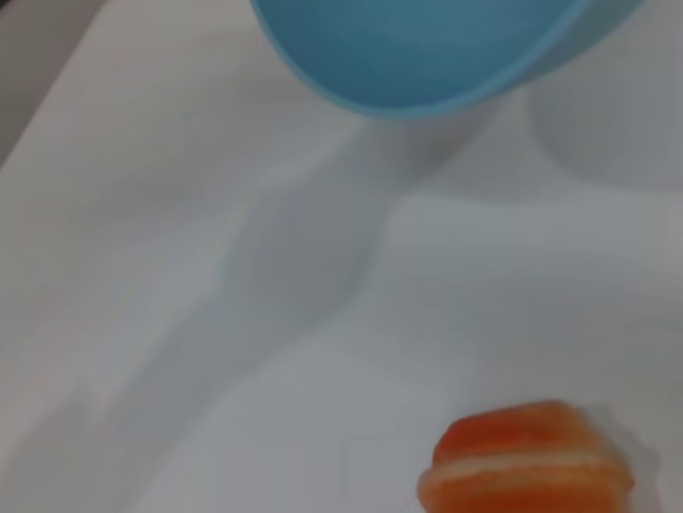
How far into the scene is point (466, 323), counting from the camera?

27.8 cm

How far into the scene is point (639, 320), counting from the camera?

23.8 cm

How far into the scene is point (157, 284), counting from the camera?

42.1 cm

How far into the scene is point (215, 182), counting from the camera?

43.8 cm

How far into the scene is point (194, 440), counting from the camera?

33.8 cm

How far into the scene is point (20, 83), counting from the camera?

99.0 cm

